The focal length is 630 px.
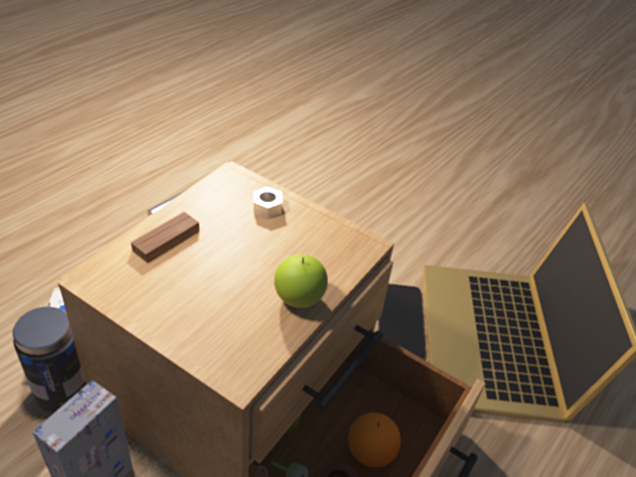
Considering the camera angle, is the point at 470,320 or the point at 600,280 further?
the point at 470,320

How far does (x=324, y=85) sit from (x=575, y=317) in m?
0.931

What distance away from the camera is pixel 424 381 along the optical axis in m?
0.923

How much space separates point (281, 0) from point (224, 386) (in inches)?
65.78

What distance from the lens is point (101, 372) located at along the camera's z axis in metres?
0.824

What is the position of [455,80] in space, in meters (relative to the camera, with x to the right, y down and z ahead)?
(0.377, -0.432, 1.748)

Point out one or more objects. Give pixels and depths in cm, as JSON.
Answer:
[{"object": "laptop", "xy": [534, 328], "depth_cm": 109.3}, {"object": "jar", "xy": [48, 357], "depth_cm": 82.5}, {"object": "nut", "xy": [267, 203], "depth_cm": 85.4}, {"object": "block", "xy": [165, 237], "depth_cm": 79.7}]

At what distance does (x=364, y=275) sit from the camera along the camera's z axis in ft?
2.618

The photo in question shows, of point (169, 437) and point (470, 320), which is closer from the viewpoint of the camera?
point (169, 437)

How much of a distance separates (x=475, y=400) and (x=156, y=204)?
0.737 meters

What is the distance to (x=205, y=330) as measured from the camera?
28.08 inches

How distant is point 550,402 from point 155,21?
1.512m

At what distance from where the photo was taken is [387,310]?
3.611 ft

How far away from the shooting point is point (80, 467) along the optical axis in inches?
29.41

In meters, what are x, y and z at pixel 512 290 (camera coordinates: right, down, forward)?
(0.352, 0.094, 1.155)

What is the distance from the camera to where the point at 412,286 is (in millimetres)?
1148

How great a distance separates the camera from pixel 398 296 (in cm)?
112.7
